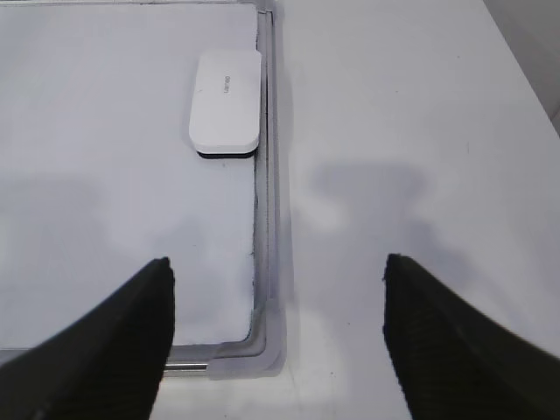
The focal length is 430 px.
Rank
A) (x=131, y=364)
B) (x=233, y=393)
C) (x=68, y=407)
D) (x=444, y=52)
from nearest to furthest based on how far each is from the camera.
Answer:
(x=68, y=407) < (x=131, y=364) < (x=233, y=393) < (x=444, y=52)

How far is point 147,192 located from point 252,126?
106 millimetres

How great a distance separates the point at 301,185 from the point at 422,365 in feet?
0.933

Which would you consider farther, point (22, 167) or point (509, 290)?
point (22, 167)

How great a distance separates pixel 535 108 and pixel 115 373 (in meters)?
0.467

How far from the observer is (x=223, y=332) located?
0.294 meters

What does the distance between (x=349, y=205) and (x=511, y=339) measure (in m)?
0.287

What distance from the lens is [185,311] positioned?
30.4 centimetres

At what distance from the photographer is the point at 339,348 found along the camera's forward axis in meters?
0.297

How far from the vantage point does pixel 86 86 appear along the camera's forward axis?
1.454ft

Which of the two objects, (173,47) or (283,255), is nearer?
(283,255)

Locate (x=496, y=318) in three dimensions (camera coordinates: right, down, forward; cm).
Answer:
(15.3, 8.9, 31.0)

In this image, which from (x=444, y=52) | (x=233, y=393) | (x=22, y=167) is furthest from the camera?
(x=444, y=52)

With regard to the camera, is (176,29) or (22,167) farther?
(176,29)

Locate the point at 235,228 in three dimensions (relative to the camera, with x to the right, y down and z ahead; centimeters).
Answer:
(-3.7, 2.8, 34.3)

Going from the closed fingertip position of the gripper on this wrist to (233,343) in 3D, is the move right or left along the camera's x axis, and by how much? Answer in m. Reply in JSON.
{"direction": "left", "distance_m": 0.031}

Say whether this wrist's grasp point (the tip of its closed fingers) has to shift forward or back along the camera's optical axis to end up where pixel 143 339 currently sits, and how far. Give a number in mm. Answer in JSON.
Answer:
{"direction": "back", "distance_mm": 24}

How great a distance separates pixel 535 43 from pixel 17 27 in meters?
0.695

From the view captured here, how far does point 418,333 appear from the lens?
9.6cm

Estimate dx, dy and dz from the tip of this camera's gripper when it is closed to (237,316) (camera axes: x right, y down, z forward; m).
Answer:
(-0.030, 0.060, 0.180)

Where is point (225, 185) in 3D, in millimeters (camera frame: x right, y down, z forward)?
(-49, -7, 368)

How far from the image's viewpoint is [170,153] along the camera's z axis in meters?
0.390

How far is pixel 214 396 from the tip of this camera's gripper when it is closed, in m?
0.194

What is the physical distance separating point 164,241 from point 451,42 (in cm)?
38.8

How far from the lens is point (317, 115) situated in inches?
16.80

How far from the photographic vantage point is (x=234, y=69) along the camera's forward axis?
41.0 centimetres

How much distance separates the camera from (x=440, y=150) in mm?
400
